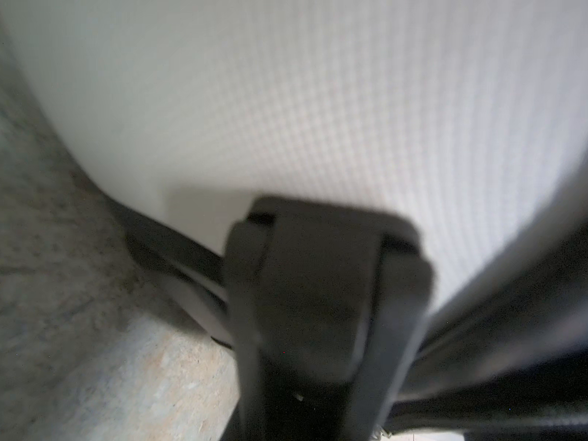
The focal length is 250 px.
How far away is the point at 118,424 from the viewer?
0.083 metres

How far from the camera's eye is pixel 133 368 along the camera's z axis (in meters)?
0.086

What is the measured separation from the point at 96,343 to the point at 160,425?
0.060 m

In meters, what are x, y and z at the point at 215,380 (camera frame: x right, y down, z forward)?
(-0.050, 0.095, 0.151)

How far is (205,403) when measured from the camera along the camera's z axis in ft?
0.470

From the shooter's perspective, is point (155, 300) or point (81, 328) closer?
point (81, 328)

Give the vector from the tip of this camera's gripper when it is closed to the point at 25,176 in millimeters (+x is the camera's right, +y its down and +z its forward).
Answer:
(-55, -64, -39)

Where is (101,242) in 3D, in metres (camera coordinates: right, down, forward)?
(-0.056, 0.006, 0.070)

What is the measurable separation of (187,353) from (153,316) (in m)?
0.037

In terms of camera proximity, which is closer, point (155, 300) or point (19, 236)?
point (19, 236)

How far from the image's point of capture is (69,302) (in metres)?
0.063

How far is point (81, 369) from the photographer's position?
68mm

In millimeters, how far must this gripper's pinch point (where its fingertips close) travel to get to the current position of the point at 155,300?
57

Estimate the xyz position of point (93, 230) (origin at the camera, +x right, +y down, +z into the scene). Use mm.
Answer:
(-56, 3, 68)

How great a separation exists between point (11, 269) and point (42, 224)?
0.010m

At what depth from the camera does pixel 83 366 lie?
2.69 inches

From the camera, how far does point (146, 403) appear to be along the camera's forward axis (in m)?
0.095

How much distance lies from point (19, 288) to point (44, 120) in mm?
36

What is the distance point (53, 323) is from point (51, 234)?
0.022m

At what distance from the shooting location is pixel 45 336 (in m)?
0.058

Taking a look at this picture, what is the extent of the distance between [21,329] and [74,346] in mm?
15

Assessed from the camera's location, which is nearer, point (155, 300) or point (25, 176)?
point (25, 176)

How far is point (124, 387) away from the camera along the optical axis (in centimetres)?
8.3
